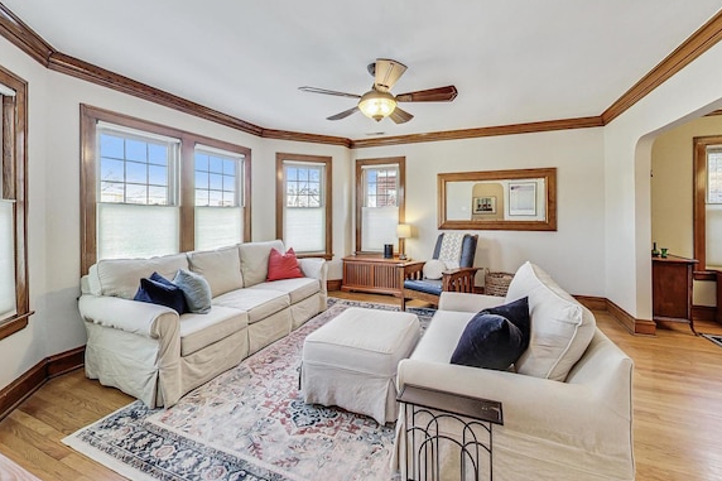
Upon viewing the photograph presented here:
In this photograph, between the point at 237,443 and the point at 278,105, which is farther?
the point at 278,105

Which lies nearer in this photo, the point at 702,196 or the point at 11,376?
the point at 11,376

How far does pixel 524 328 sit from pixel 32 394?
3.35 m

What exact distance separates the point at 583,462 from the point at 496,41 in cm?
261

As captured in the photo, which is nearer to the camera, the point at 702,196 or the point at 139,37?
the point at 139,37

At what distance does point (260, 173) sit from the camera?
4969 mm

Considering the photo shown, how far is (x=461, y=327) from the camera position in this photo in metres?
2.30

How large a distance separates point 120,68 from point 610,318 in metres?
5.86

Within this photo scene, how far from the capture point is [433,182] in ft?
16.5

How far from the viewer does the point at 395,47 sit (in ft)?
7.97

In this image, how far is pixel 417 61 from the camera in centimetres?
264

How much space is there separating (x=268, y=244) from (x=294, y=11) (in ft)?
9.32

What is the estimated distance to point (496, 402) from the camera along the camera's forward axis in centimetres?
129

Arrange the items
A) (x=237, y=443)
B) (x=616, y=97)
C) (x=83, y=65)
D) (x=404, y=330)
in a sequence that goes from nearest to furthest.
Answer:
(x=237, y=443)
(x=404, y=330)
(x=83, y=65)
(x=616, y=97)

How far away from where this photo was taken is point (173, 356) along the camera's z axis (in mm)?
2275

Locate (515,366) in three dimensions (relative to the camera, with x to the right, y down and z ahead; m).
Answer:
(0.75, 0.60, 1.52)

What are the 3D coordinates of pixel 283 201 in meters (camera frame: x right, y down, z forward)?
(-1.21, -0.62, 5.13)

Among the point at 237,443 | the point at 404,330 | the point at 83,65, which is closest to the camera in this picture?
the point at 237,443

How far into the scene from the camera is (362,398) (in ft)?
6.69

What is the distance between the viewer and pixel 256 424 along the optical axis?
6.73ft

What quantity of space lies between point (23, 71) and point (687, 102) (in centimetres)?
507

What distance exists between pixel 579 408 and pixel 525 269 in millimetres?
1194

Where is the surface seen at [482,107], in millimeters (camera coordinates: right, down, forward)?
(1479, -1599, 3773)
